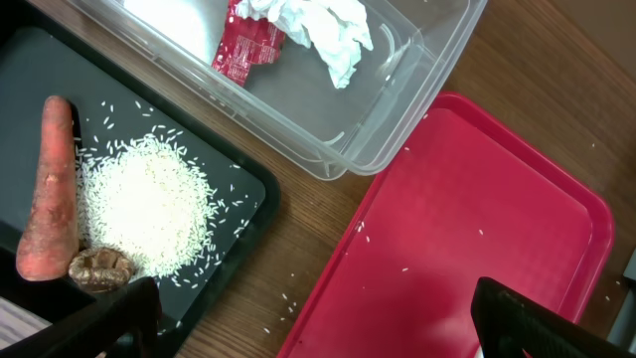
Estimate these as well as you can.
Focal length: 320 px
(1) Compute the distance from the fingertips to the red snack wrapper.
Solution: Around 25.2 cm
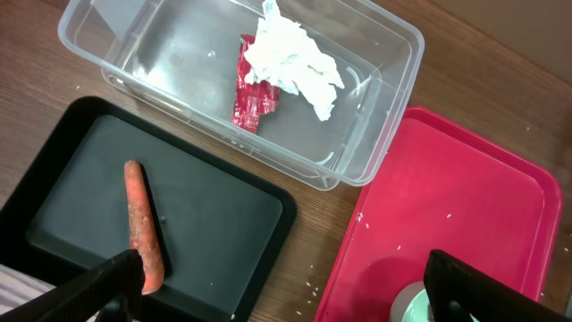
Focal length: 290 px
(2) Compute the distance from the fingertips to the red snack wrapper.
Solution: Around 28.2 cm
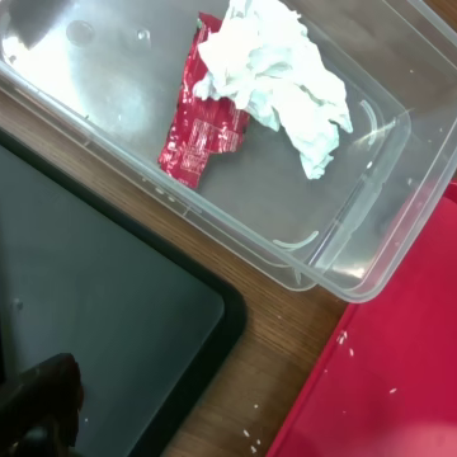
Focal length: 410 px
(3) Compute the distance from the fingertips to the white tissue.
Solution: Around 24.7 cm
